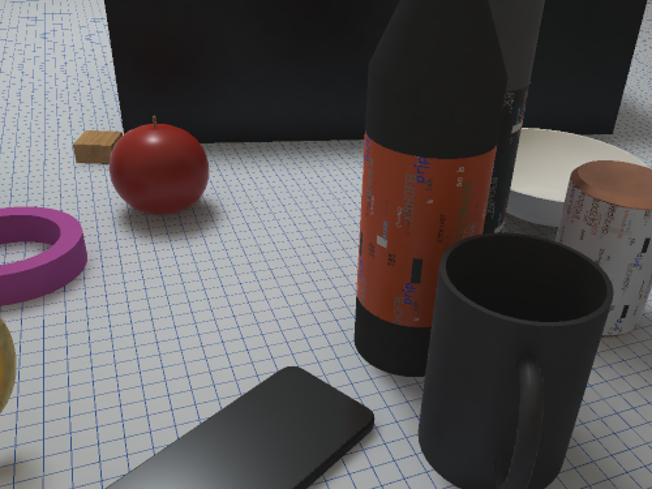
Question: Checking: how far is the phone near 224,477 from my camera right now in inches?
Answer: 13.2

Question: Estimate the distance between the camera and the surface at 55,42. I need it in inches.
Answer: 43.2

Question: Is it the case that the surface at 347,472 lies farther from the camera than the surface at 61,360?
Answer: no

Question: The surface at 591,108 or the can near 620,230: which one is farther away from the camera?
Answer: surface at 591,108

